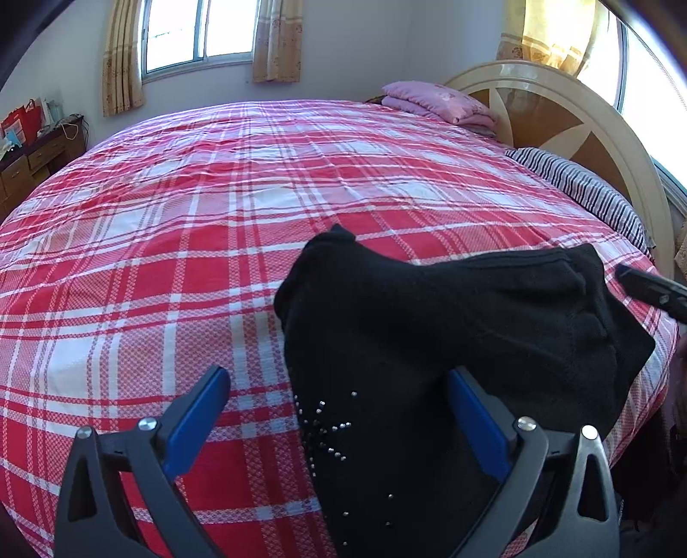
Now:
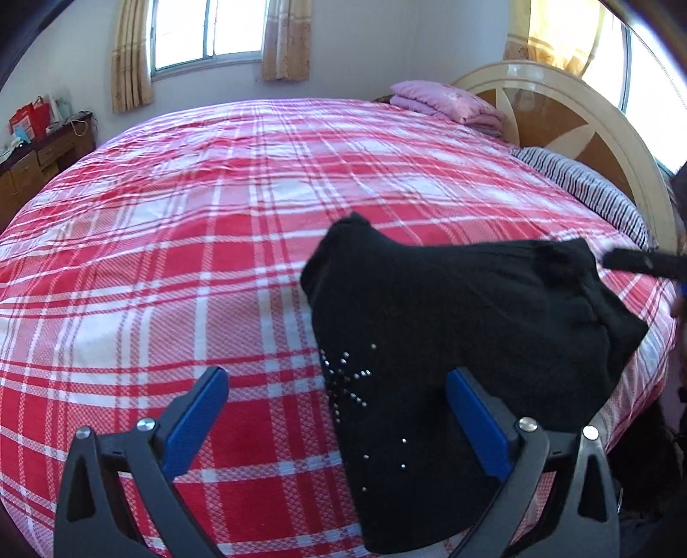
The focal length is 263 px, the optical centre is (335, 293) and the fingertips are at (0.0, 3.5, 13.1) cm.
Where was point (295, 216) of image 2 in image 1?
[276, 226]
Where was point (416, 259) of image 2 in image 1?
[407, 278]
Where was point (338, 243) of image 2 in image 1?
[315, 265]
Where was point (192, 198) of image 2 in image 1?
[169, 207]
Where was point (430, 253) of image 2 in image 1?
[423, 269]
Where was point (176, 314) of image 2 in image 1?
[145, 343]
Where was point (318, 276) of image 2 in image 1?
[291, 303]
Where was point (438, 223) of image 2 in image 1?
[432, 231]
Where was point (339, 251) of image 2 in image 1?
[316, 274]
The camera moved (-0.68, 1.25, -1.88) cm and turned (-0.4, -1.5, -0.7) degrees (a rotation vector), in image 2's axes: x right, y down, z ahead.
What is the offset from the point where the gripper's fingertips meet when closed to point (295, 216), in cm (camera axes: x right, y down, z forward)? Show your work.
Match in image 1: (276, 226)
Lens distortion: too large to triangulate
Depth ≈ 22.8 cm
Right of the camera ≈ -3.6 cm
Down from the camera ≈ -6.9 cm
Offset = (right, down, depth) − fingertips = (-3.6, -6.9, 22.8) − (0.0, 3.5, 13.1) = (-3.6, -10.4, 9.7) cm
Between the fingers? no
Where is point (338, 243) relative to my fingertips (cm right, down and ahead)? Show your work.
Match in image 1: (315, 265)
Lens distortion: small
Without the rotation = (315, 265) rotated by (0.4, 1.5, 0.7) degrees = (322, 263)
Disparity in y = 263 − 243 = 20 px
Pixels from centre = 263 − 293 = -30 px
Depth = (focal length × move down − pixels from centre × move ahead) ÷ disparity = (263 × 1.25 − (-30) × (-1.88)) ÷ 20 = (328.75 − 56.4) ÷ 20 = 272.35 ÷ 20 = 13.6 cm
Right of the camera = (x − centre x) × depth ÷ focal length = (338 − 335) × 13.6 ÷ 263 = 0.2 cm
Down from the camera = (y − centre y) × depth ÷ focal length = (243 − 293) × 13.6 ÷ 263 = -2.6 cm
Offset = (right, down, depth) − fingertips = (0.2, -2.6, 13.6) − (0.0, 3.5, 13.1) = (0.2, -6.1, 0.5) cm
Between the fingers? no
